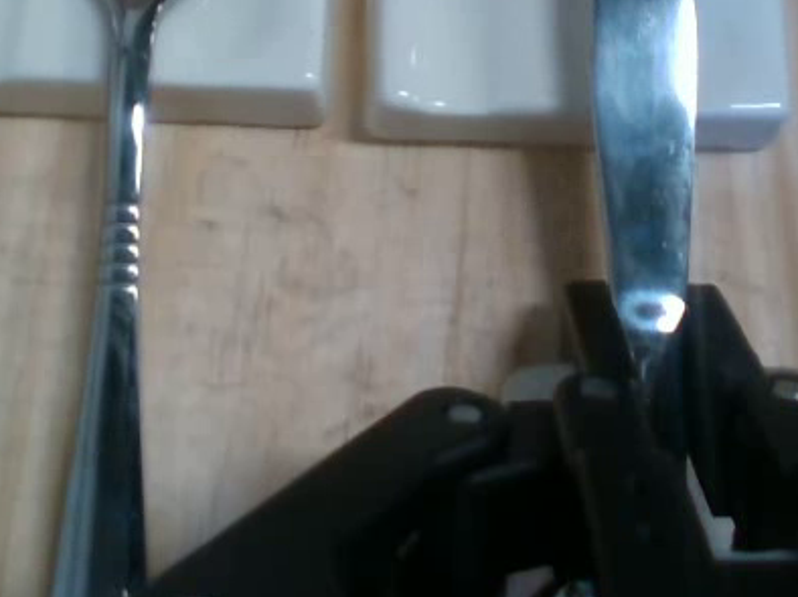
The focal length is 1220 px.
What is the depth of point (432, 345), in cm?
21.2
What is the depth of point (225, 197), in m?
0.22
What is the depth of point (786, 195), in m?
0.23
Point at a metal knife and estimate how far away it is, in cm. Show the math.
Position in the image: (647, 19)
Endpoints: (596, 25), (695, 25)
Span in pixels = 695 − 596 = 99 px
Real span ≈ 1.5 cm
Distance = focal length × real span ÷ span in pixels = 1220 × 1.5 ÷ 99 = 18.5 cm
